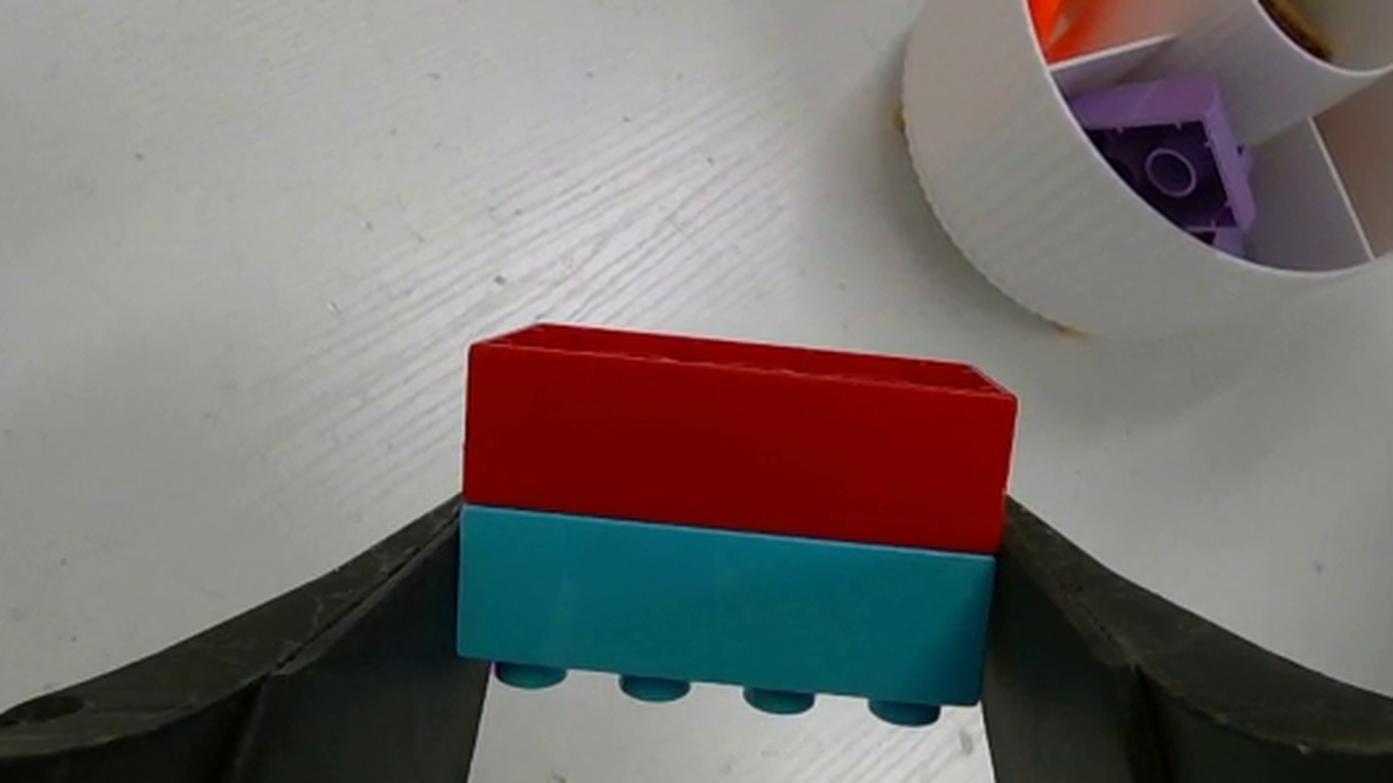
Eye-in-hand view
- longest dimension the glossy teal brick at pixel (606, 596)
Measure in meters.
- 0.06 meters
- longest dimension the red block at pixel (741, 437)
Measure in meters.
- 0.06 meters
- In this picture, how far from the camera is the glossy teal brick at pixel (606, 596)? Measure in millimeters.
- 123 millimeters
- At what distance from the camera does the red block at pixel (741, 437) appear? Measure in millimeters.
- 121 millimeters
